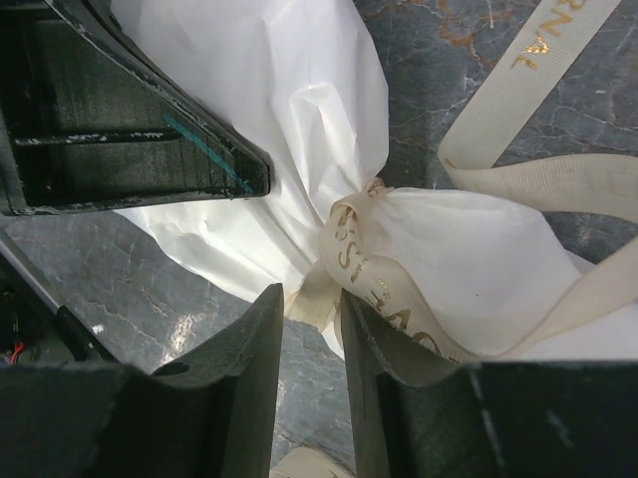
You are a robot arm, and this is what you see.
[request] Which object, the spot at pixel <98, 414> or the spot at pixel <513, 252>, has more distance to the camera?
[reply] the spot at pixel <513, 252>
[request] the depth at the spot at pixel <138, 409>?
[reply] about 0.035 meters
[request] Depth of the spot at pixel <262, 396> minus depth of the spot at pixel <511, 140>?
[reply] about -0.080 meters
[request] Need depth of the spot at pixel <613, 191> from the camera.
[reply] about 0.153 meters
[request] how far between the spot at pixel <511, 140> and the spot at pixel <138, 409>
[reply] about 0.178 meters
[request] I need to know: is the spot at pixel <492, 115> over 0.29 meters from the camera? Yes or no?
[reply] no
